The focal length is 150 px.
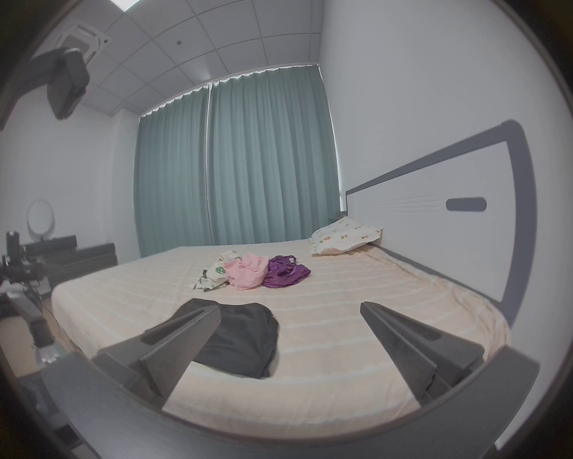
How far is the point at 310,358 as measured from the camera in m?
0.244

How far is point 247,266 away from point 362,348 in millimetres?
514

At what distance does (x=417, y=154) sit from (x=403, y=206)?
0.241 meters

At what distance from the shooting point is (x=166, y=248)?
2.084 m

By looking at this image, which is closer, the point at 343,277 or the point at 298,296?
the point at 298,296

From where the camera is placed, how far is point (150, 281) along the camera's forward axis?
632 millimetres

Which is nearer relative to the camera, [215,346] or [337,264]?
[215,346]

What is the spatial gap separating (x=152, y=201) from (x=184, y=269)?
2.088 m

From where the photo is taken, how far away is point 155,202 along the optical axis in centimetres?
200.9

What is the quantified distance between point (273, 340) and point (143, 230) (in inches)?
119.32

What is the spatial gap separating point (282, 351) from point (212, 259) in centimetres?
93.3

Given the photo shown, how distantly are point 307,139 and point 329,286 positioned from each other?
6.042 feet

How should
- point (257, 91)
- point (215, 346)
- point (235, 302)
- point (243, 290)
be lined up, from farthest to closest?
point (257, 91) > point (243, 290) > point (235, 302) > point (215, 346)

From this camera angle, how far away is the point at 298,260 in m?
0.891

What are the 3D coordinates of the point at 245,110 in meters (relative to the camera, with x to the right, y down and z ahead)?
(-0.557, -1.649, 1.777)

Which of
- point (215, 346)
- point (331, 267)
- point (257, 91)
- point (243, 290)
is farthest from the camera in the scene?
point (257, 91)

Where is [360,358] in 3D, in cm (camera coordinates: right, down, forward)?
(13.9, 23.9, 22.0)

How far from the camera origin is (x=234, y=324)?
32.7 cm

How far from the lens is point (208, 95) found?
5.758ft

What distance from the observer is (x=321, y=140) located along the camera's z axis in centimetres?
177.6

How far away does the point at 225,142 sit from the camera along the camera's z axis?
72.50 inches

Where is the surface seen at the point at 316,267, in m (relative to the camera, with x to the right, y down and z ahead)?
(0.153, 0.184, 0.751)

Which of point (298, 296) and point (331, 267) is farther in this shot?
point (331, 267)
